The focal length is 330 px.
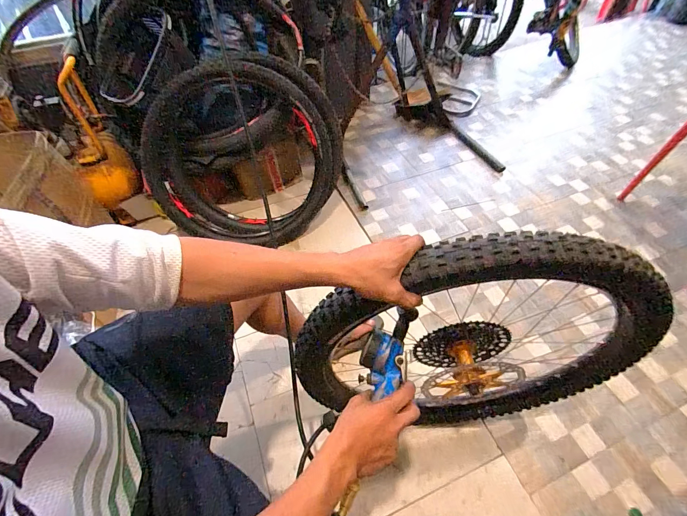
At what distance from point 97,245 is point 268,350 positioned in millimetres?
825

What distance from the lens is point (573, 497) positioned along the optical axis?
856mm

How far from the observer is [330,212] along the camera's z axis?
4.781 feet

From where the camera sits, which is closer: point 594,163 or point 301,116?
point 301,116

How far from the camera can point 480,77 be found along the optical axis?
7.134 ft

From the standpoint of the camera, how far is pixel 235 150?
133.7 centimetres

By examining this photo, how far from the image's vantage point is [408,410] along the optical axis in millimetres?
492

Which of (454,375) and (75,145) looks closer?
(454,375)

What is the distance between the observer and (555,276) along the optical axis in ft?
1.557

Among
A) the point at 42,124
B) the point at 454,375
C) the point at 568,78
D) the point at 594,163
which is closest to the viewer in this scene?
the point at 454,375

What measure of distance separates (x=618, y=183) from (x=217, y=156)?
1.799 meters

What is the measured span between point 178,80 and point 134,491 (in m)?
1.224

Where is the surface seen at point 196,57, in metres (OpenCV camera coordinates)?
(-0.508, -0.689, 1.136)

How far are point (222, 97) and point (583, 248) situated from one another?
1.221m

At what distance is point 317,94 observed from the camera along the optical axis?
4.286ft

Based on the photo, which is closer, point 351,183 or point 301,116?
point 301,116

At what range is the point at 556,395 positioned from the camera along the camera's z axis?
0.837m

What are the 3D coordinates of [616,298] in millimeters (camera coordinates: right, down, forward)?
(429, 63, 532)

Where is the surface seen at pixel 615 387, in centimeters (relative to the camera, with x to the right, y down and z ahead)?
(80.5, 38.4, 100.7)

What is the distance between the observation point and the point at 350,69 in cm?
174.0

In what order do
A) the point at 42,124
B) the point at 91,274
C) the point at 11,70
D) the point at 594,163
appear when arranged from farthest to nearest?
the point at 594,163, the point at 11,70, the point at 42,124, the point at 91,274

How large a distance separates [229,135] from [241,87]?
185 mm

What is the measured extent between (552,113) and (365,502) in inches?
86.36
